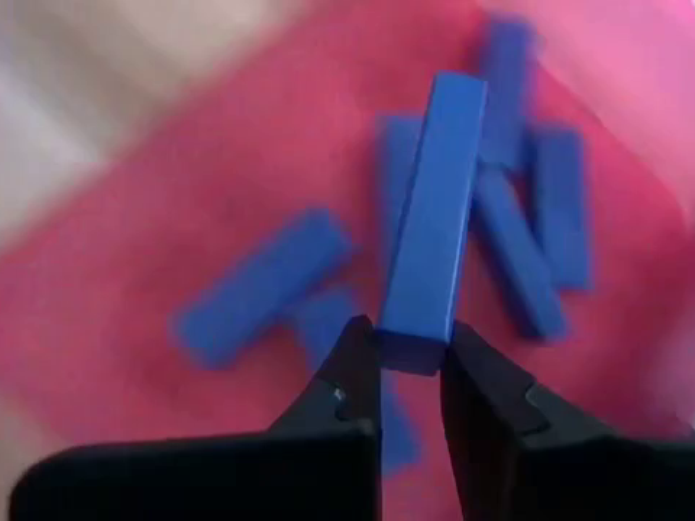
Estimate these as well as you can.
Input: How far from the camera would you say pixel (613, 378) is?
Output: About 207 millimetres.
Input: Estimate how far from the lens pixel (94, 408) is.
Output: About 194 millimetres.
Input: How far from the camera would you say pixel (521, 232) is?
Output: About 202 millimetres.
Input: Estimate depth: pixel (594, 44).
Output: About 241 millimetres.
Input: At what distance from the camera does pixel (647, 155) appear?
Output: About 233 millimetres.
